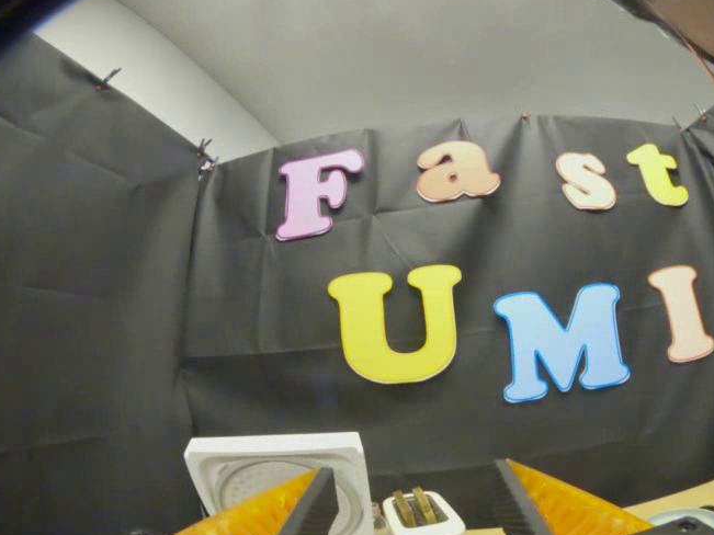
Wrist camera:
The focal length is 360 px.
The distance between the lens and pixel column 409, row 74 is two hundred twenty-eight centimetres.
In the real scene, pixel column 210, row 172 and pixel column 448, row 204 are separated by ninety-six centimetres, point to point.
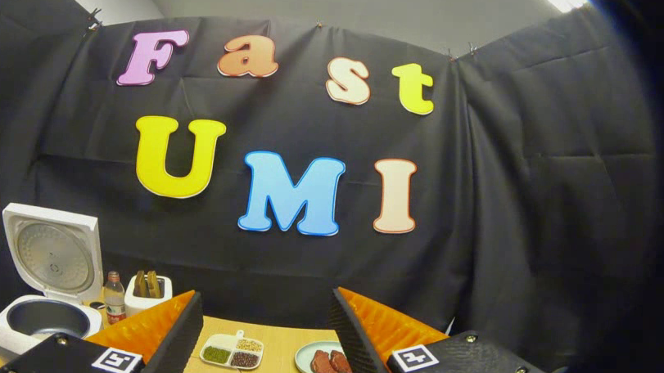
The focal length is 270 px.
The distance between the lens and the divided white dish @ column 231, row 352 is fifty-two centimetres.
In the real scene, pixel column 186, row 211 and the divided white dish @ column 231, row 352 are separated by fifty-four centimetres, point to point.
